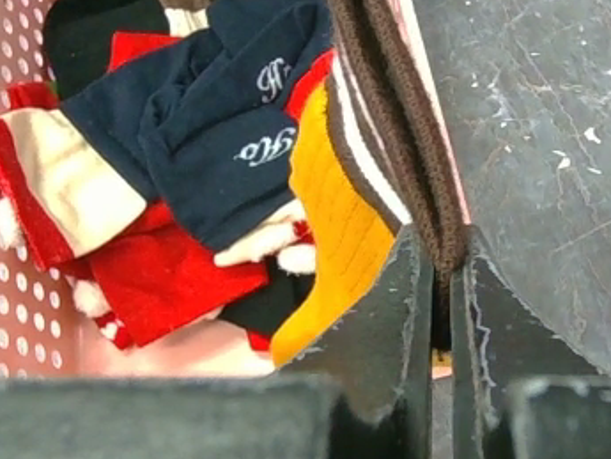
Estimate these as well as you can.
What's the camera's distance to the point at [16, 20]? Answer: approx. 43.2cm
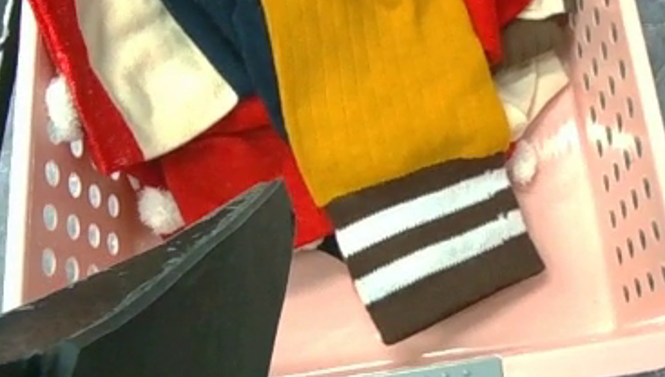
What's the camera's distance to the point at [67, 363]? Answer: approx. 7.9cm
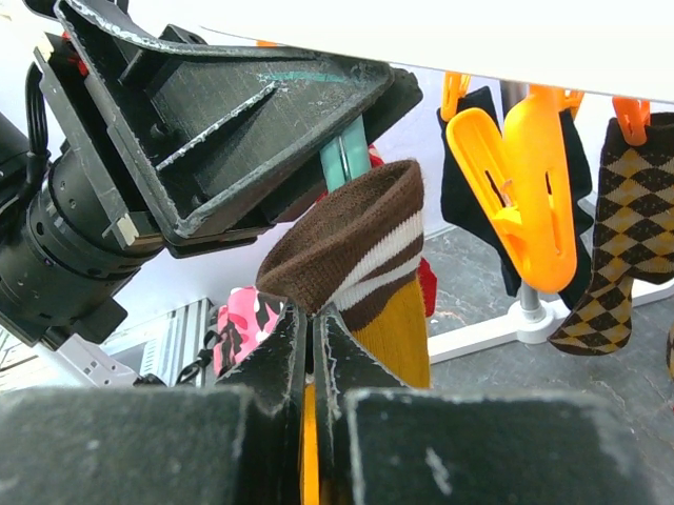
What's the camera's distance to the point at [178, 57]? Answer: approx. 14.7cm
